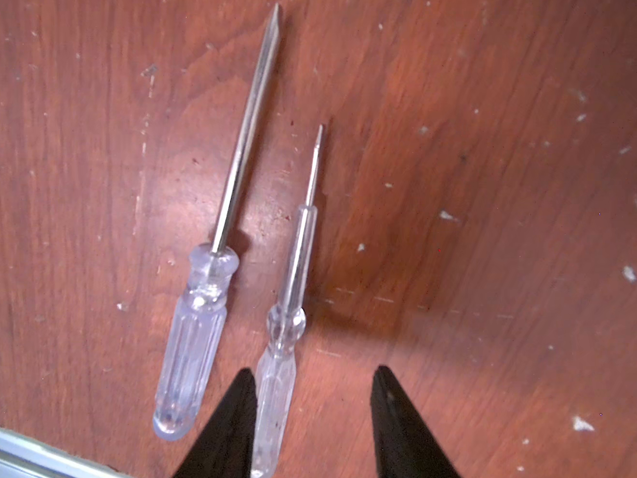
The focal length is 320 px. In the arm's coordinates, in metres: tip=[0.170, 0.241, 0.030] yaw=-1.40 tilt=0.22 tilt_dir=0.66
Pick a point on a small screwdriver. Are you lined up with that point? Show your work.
Small screwdriver: at (278, 384)
Spot straight below the gripper: (327, 341)
Gap right in the picture: about -0.017 m
Gap up in the picture: about -0.017 m
Picture right, in the arm's axes = (cos(yaw), sin(yaw)) = (cos(-1.40), sin(-1.40)) = (0.170, -0.985)
Picture up, in the arm's axes = (-sin(yaw), cos(yaw)) = (0.985, 0.170)
Move = gap right * picture right + gap up * picture up = -0.017 * (0.170, -0.985) + (-0.017) * (0.985, 0.170) = (-0.020, 0.014) m
Goal = tip + move = (0.170, 0.241) + (-0.020, 0.014) = (0.150, 0.255) m
Distance to move = sqrt((-0.020)^2 + 0.014^2) = 0.024 m
Lined up (within 0.02 m)? 0.024 >= 0.02, so no
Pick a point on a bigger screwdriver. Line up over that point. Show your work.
Bigger screwdriver: at (195, 340)
Spot straight below the gripper: (327, 341)
Gap right in the picture: about -0.047 m
Gap up in the picture: about 0.000 m
Picture right, in the arm's axes = (cos(yaw), sin(yaw)) = (cos(-1.40), sin(-1.40)) = (0.170, -0.985)
Picture up, in the arm's axes = (-sin(yaw), cos(yaw)) = (0.985, 0.170)
Move = gap right * picture right + gap up * picture up = -0.047 * (0.170, -0.985) + 0.000 * (0.985, 0.170) = (-0.008, 0.046) m
Goal = tip + move = (0.170, 0.241) + (-0.008, 0.046) = (0.162, 0.287) m
Distance to move = sqrt((-0.008)^2 + 0.046^2) = 0.047 m
Lined up already (within 0.02 m)? 0.047 >= 0.02, so no
